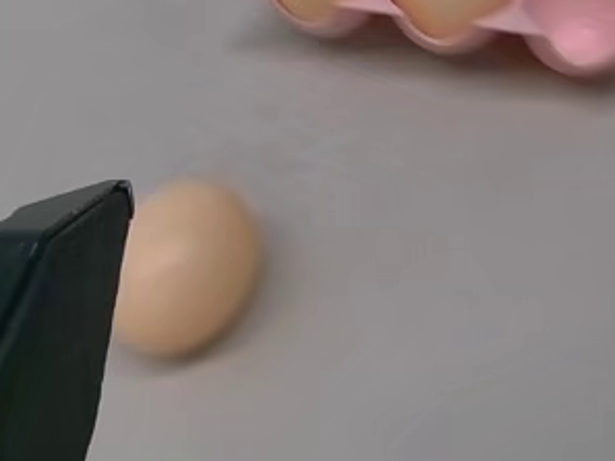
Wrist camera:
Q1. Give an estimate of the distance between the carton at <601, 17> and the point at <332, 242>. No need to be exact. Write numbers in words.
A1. twelve centimetres

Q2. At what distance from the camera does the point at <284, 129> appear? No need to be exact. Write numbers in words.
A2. twenty-five centimetres

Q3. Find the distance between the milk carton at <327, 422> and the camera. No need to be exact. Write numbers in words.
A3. no milk carton in view

